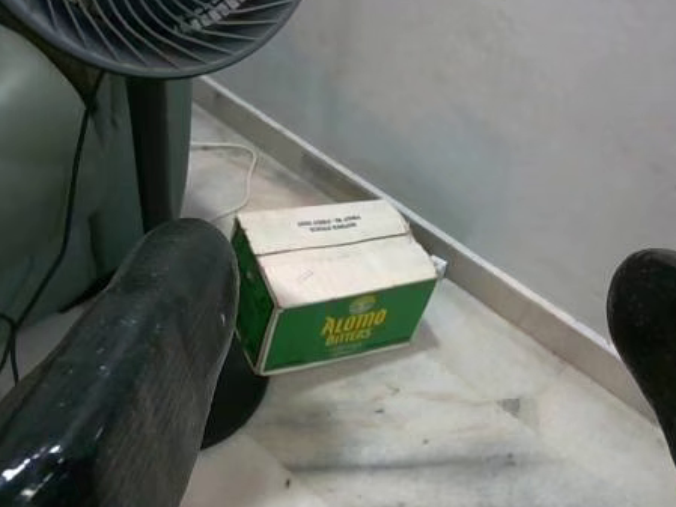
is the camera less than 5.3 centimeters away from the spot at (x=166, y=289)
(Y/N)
N

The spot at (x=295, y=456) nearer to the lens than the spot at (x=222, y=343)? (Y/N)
N

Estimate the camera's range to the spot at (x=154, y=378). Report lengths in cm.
6.8 centimeters

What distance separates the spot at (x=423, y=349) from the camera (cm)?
103.2 centimeters

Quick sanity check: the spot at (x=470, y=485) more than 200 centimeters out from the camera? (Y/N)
N

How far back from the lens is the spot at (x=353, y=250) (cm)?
92.7 centimeters

